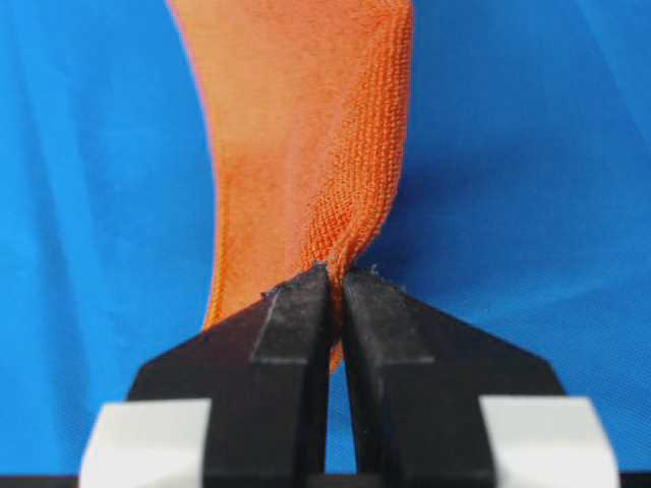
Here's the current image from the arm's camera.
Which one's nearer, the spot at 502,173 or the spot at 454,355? the spot at 454,355
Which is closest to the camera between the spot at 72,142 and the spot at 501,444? the spot at 501,444
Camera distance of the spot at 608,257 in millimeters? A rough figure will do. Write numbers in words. two hundred ninety-three millimetres
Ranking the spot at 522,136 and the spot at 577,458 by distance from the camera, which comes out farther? the spot at 522,136
